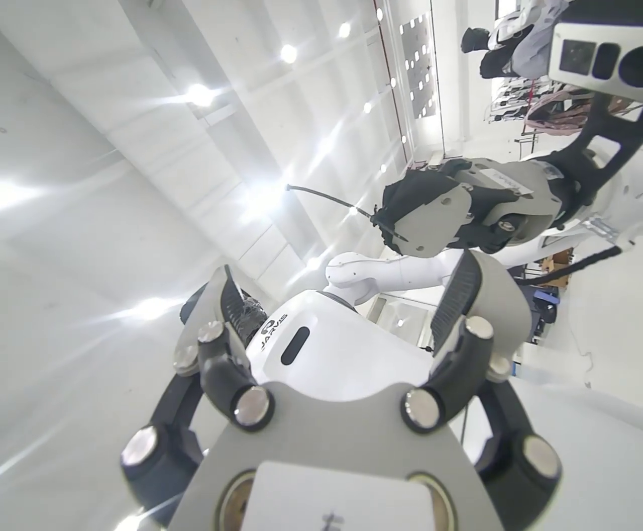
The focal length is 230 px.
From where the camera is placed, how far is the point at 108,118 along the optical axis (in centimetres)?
338.8

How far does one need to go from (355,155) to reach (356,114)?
3.417ft

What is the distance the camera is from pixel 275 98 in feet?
15.302

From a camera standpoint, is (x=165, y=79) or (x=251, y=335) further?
(x=165, y=79)

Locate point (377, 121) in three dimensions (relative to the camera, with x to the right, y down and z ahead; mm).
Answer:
(1049, -3677, 6492)

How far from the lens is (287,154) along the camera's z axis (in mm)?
5063

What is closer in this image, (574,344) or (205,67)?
(574,344)

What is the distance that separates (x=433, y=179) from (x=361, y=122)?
6948mm

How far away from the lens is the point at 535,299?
409.9cm

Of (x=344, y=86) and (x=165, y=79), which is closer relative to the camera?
(x=165, y=79)

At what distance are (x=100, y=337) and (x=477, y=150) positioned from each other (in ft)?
30.077

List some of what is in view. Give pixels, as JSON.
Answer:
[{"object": "zip tie", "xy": [322, 196]}]

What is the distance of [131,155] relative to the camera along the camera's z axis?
3626mm

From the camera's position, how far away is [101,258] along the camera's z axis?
12.013 feet

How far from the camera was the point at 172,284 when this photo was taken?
4.322 metres

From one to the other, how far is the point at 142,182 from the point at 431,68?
7275 millimetres

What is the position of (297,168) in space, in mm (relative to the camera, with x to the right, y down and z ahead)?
(-1023, -1891, 5278)

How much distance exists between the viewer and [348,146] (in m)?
6.045
